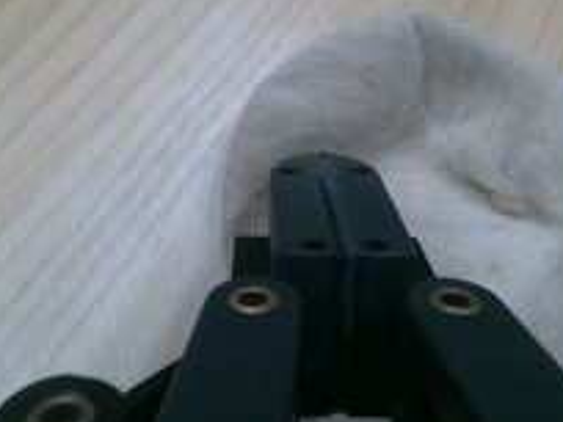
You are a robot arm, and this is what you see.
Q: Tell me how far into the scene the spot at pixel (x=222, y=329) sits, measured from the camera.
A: About 2.5in
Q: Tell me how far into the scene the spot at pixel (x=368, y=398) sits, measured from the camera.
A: About 3.1in
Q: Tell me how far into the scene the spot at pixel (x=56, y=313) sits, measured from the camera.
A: About 4.3in
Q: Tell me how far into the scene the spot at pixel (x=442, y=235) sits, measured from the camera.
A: About 3.8in
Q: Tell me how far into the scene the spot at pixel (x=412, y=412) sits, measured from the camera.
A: About 2.8in
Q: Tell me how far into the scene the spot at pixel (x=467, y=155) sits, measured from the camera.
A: About 3.9in
